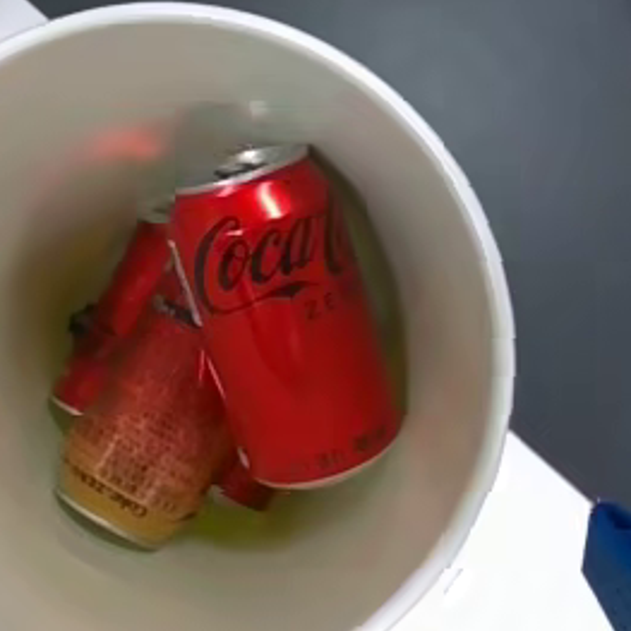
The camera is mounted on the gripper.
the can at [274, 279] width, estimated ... 2.4 inches.
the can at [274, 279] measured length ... 4.8 inches.
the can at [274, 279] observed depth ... 12.9 inches.
